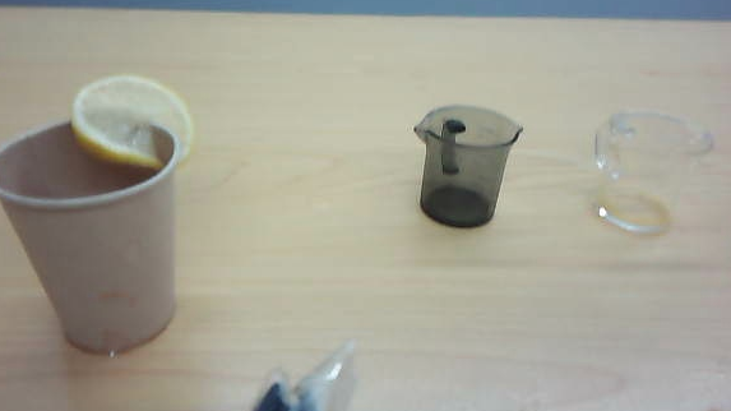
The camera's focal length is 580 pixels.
- If the paper cup were slid straight up to the top edge of the photo, would it still be in the left half?
- Yes.
- The paper cup would vanish from the frame earliest under a pan in which direction, right or left?
- Right.
